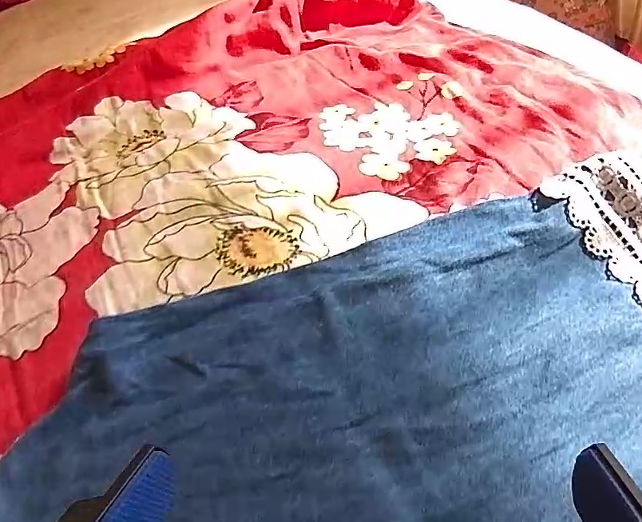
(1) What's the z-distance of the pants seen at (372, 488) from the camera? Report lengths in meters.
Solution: 0.156 meters
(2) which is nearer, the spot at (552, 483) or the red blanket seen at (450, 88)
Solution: the spot at (552, 483)
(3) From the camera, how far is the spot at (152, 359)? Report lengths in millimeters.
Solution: 193 millimeters
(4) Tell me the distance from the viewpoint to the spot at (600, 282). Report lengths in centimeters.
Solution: 20.1 centimeters
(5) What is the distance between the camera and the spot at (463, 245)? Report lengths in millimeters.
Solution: 221 millimeters
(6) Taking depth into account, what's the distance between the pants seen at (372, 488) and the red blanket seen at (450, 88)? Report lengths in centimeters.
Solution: 29.8 centimeters
